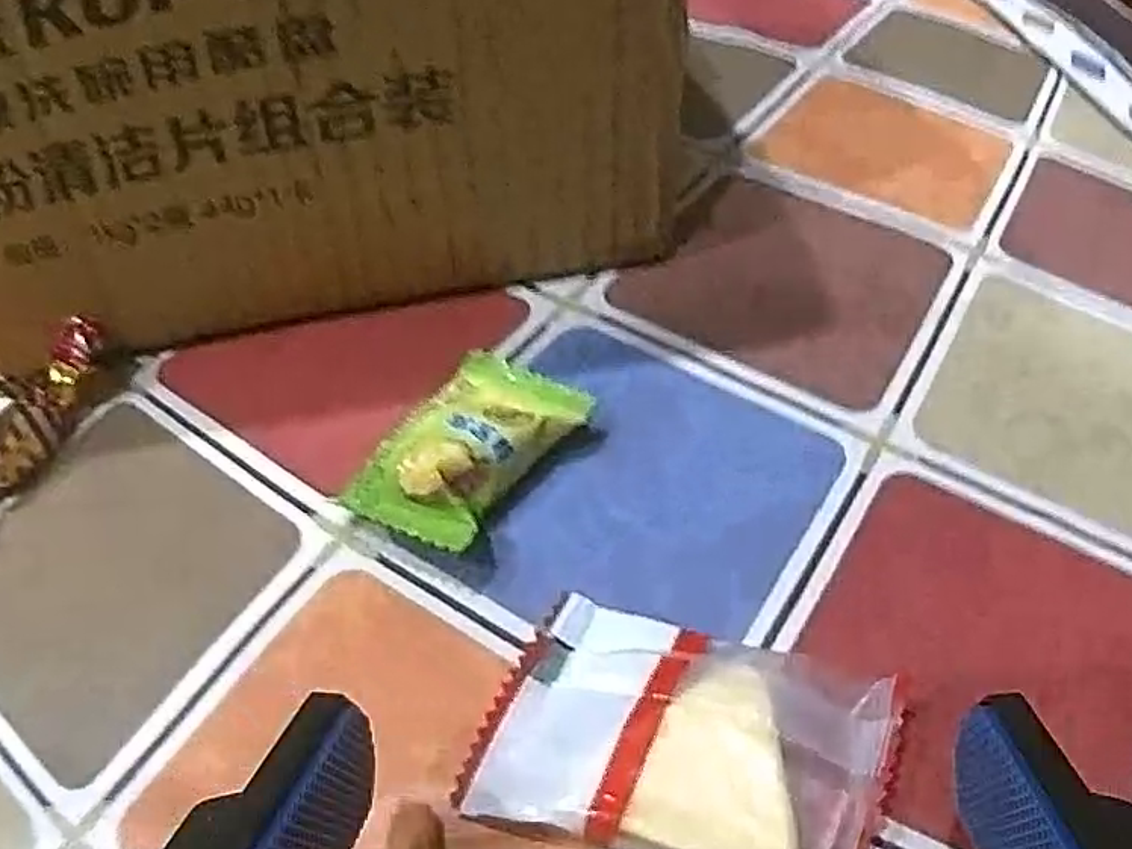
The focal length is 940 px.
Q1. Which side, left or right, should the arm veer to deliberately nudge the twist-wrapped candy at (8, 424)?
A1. left

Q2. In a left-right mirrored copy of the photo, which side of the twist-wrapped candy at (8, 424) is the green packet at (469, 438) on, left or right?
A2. left

